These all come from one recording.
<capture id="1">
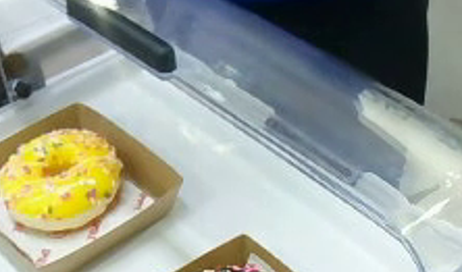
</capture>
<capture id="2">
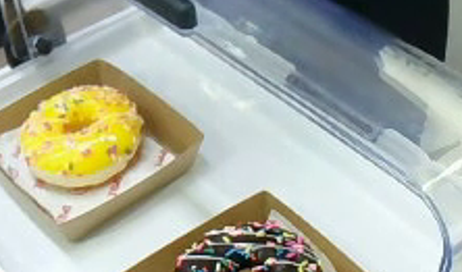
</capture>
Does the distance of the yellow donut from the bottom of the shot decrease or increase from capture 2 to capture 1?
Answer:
decrease
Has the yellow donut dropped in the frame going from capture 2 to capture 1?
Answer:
yes
